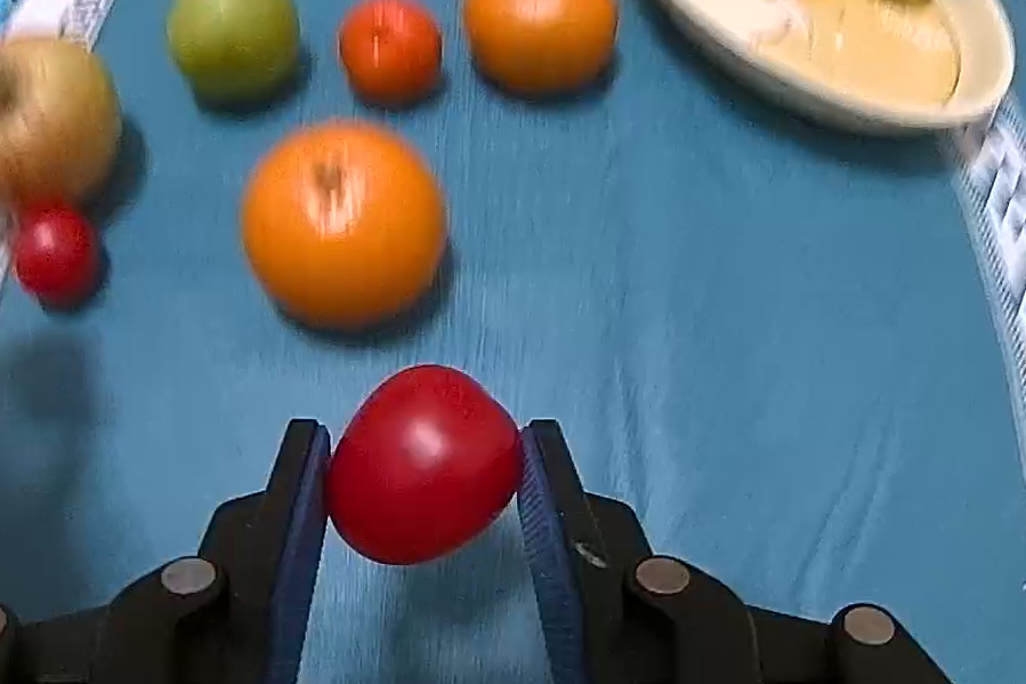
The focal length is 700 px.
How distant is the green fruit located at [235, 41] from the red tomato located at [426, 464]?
18.4 cm
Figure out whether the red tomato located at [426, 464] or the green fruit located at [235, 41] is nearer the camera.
the red tomato
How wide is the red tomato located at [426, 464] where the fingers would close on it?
3.5 cm
